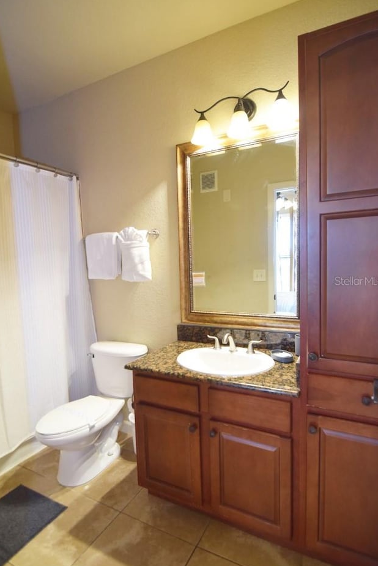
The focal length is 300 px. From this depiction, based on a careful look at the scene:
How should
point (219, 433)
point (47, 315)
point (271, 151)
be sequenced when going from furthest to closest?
point (47, 315) > point (271, 151) > point (219, 433)

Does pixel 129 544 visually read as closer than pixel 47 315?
Yes

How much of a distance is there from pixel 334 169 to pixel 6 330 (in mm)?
2042

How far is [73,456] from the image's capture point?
6.07ft

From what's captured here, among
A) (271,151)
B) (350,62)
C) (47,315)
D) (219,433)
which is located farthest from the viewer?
(47,315)

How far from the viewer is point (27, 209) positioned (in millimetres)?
2012

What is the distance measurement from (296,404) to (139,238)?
1.34 metres

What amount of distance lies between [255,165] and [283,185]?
204mm

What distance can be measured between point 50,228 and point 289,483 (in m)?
2.09

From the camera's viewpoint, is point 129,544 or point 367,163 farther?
point 129,544

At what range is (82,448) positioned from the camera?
183 centimetres

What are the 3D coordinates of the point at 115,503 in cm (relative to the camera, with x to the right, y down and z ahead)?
(-41, 124, 167)

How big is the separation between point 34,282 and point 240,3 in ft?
6.69

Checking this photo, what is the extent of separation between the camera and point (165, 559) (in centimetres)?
134

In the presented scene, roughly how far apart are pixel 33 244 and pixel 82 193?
22.4 inches

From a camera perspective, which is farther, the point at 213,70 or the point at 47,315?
the point at 47,315

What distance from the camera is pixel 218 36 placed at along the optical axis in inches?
67.0

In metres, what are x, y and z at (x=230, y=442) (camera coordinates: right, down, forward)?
(0.19, 0.72, 1.35)

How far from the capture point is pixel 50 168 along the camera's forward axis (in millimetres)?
2093

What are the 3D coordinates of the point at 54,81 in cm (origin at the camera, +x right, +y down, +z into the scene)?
(-97, -145, 212)

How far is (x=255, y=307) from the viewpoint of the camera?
1.75 m

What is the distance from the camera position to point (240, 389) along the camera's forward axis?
1295 mm

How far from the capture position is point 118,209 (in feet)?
7.11
